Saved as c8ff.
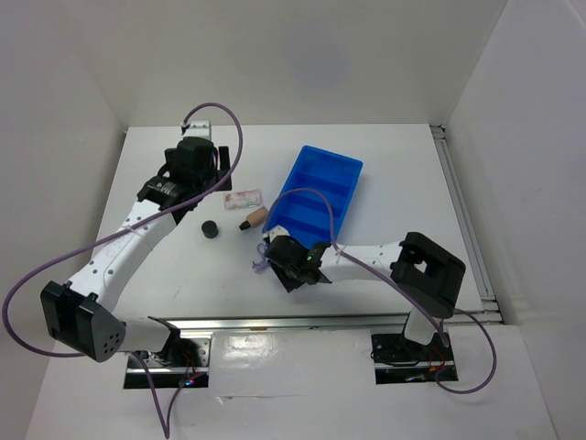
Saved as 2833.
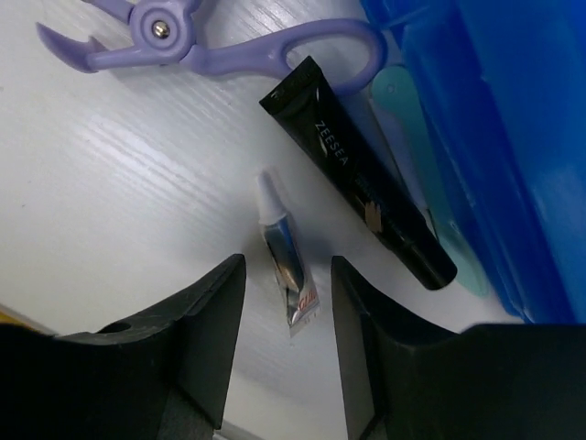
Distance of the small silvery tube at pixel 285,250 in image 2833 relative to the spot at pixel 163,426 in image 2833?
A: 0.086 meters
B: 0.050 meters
A
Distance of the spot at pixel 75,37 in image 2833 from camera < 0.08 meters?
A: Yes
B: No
B
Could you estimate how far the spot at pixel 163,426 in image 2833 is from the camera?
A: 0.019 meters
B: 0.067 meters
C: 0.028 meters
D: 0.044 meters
B
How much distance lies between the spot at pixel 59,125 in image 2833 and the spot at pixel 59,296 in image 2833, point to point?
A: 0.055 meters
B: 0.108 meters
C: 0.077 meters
C
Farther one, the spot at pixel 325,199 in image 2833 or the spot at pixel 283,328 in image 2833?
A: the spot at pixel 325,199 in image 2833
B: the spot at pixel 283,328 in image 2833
B
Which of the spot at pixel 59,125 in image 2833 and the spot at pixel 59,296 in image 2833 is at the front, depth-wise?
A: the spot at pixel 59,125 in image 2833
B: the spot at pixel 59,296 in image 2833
A
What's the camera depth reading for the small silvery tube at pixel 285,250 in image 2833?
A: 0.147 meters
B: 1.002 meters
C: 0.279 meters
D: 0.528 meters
A
